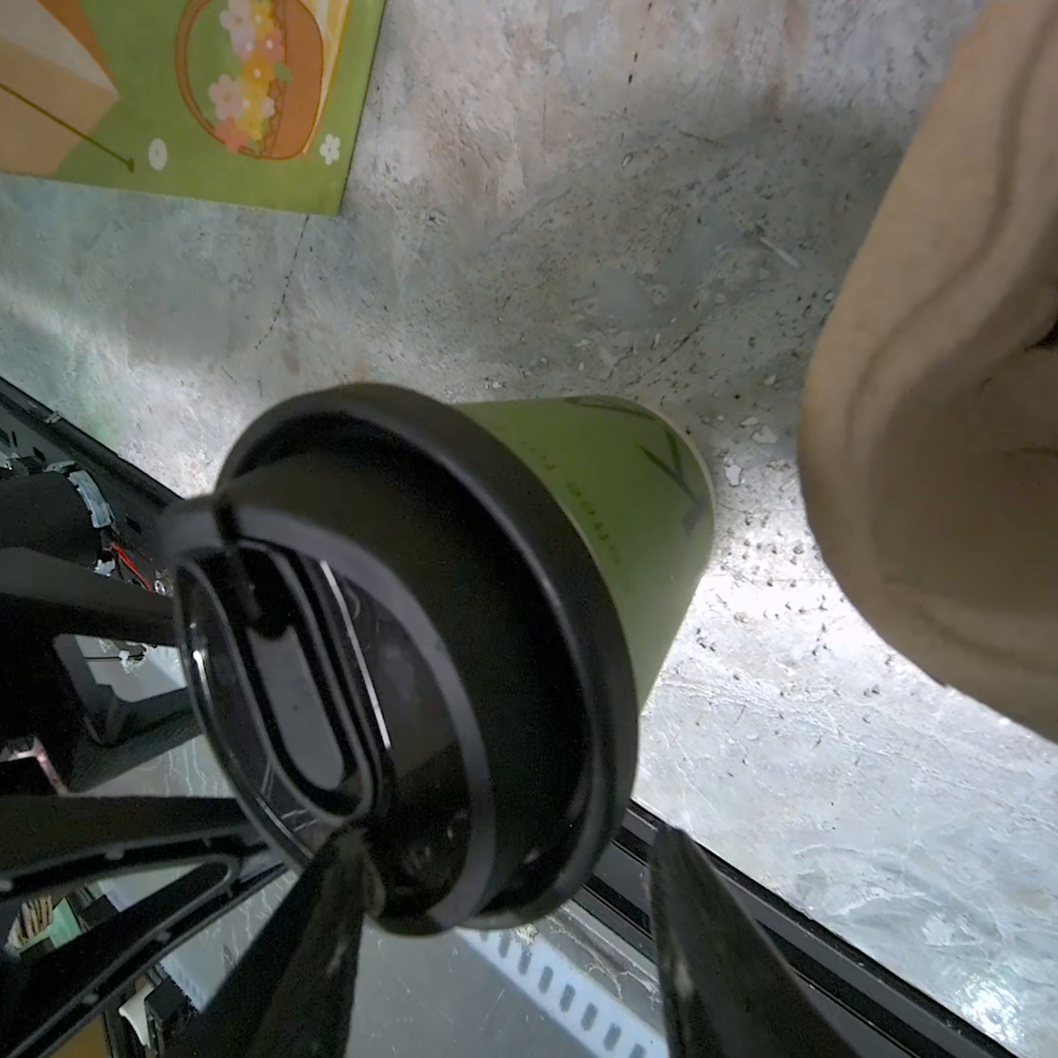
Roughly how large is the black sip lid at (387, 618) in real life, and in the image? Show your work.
True size ≈ 8.1 cm
Opposite edges: (291, 401), (521, 920)
Size in the image = sqrt((521 - 291)^2 + (920 - 401)^2) = 568 px
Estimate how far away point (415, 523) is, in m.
0.07
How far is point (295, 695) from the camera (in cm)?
9.1
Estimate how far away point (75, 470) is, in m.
0.36
